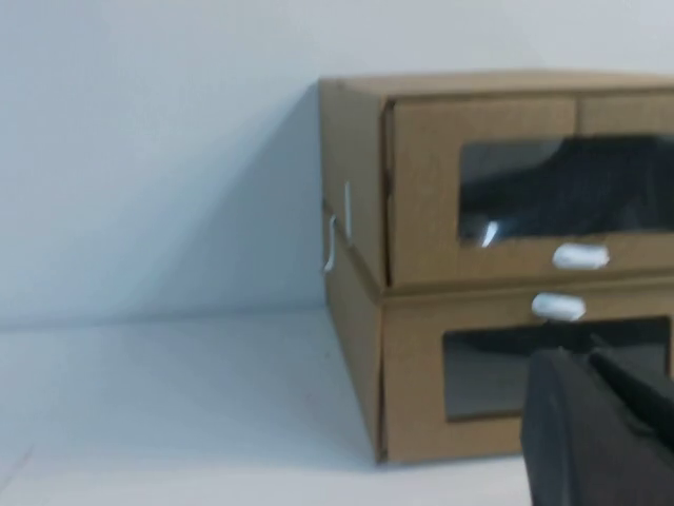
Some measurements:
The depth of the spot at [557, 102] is 396 mm.
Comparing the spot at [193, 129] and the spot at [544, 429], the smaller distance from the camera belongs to the spot at [544, 429].
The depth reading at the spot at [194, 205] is 684 mm.
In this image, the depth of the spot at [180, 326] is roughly 704 mm.
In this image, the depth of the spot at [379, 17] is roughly 631 mm.
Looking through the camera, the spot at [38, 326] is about 713 mm away.
